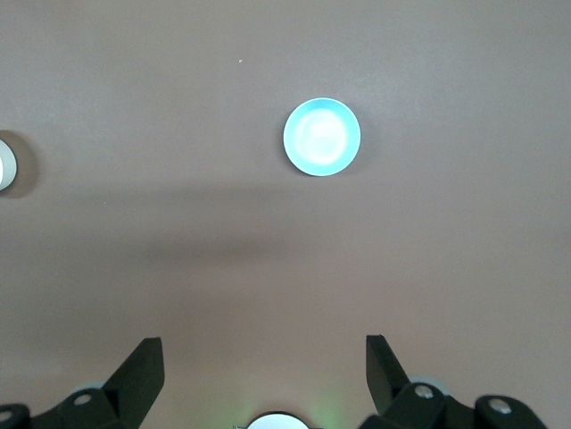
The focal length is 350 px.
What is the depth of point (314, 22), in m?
0.541
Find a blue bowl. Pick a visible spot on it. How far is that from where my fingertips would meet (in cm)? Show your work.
Where the fingertips would meet: pixel (264, 341), depth ≈ 16.4 cm
Blue bowl: pixel (322, 137), depth ≈ 57.5 cm
Forward = object depth - fingertip depth = 57.5 - 16.4 = 41.1 cm
Right of the fingertips ≈ 6.9 cm
Down from the fingertips ≈ -19.1 cm
Total distance = sqrt(forward^2 + right^2 + down^2) = sqrt(41.1^2 + 6.9^2 + (-19.1)^2) = 45.8 cm
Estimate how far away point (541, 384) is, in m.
0.665
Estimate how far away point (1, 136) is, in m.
0.596
